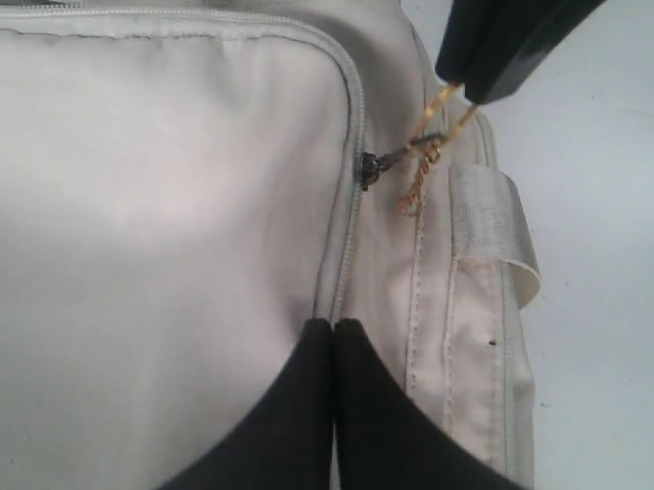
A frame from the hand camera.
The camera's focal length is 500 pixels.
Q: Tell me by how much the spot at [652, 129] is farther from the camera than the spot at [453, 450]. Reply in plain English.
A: It's 343 millimetres deeper.
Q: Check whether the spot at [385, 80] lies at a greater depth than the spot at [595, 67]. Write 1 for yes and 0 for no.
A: 0
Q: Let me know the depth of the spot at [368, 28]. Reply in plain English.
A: Around 203 millimetres.
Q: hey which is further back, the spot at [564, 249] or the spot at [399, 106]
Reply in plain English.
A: I think the spot at [564, 249].
